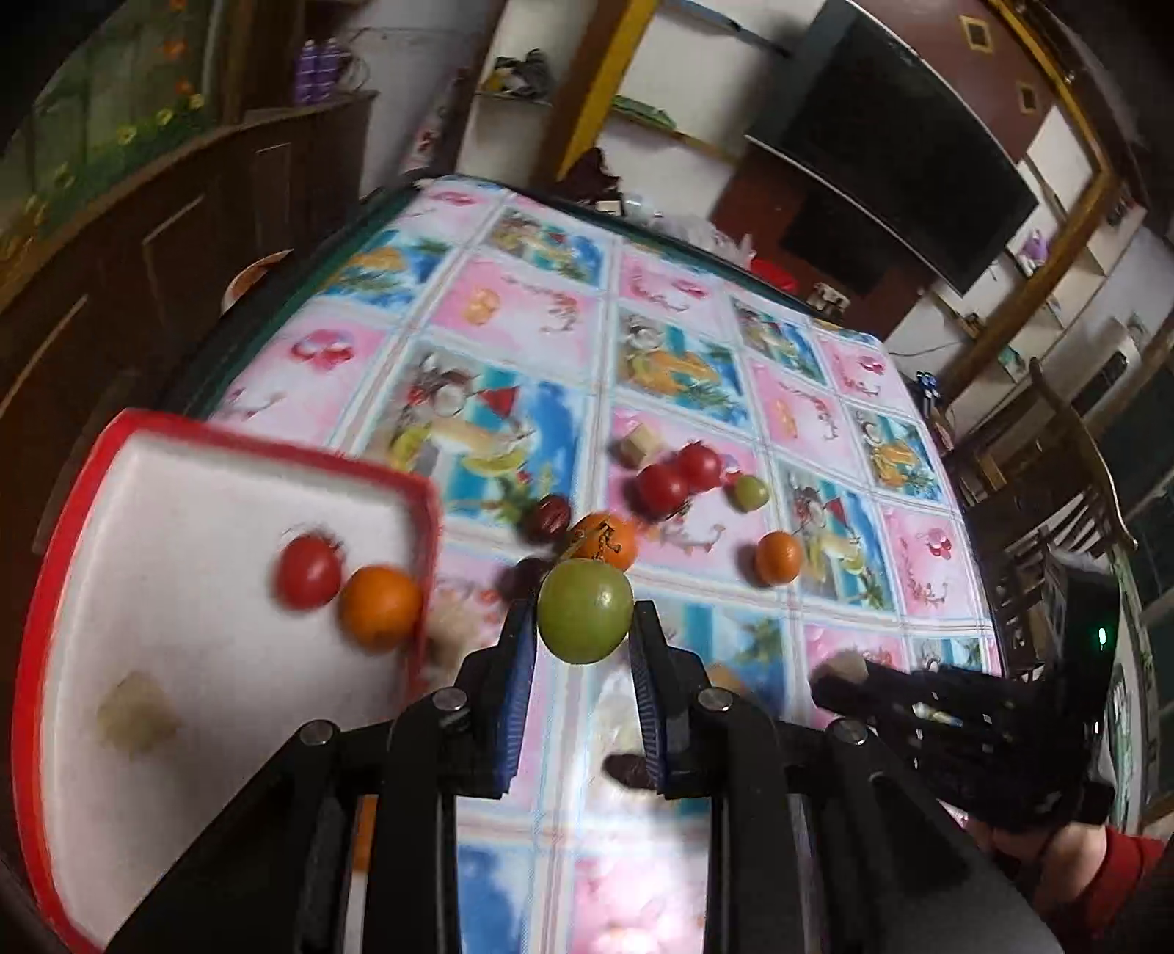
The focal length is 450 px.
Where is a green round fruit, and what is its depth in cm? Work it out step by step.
Location: (585, 597)
Opposite edges: (537, 607), (631, 617)
Size in pixels = √((631 - 537)² + (617 - 607)²) = 95 px
Real size ≈ 2.3 cm
Depth = focal length · real size / size in pixels = 450 · 2.3 / 95 = 10.9 cm
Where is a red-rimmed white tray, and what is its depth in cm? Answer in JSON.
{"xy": [230, 647], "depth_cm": 14.3}
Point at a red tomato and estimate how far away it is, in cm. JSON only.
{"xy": [307, 577], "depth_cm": 15.6}
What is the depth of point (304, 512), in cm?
19.3
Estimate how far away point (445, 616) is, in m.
0.178
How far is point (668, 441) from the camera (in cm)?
31.5
